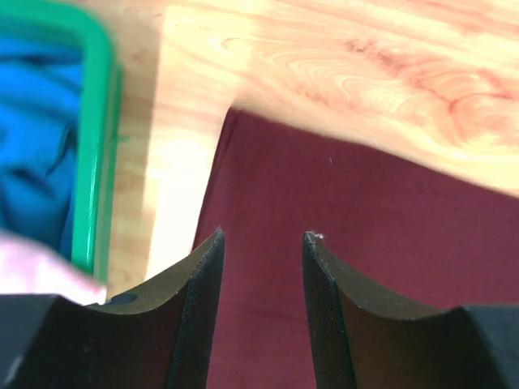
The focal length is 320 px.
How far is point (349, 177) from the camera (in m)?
0.234
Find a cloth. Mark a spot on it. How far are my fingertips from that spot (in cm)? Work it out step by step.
Where the fingertips would meet: pixel (262, 240), depth ~ 14.9 cm
Cloth: pixel (40, 74), depth ~ 18.0 cm
Forward = object depth - fingertip depth = 18.0 - 14.9 = 3.1 cm
Right of the fingertips ~ -12.8 cm
Down from the fingertips ~ -9.1 cm
Straight-line distance = sqrt(forward**2 + right**2 + down**2) = sqrt(3.1**2 + (-12.8)**2 + (-9.1)**2) = 16.0 cm
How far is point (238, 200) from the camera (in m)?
0.234
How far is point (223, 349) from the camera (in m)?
0.265
